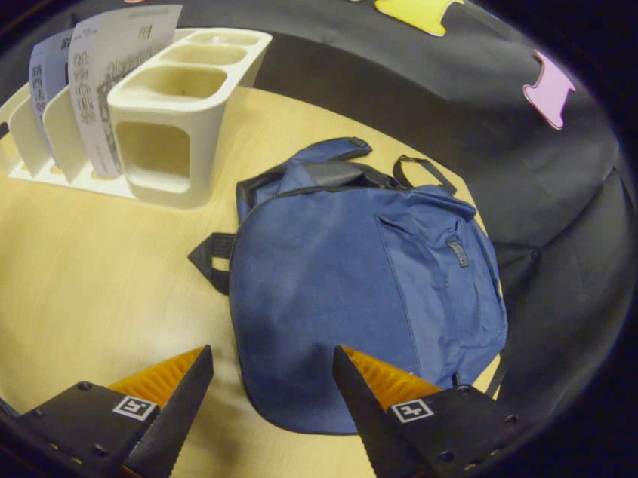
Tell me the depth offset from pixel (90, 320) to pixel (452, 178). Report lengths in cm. ~46.5cm
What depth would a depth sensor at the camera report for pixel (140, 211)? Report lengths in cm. ~24.0cm
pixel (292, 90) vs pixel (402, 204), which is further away Pixel (292, 90)
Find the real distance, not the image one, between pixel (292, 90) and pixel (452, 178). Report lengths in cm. ~48.9cm
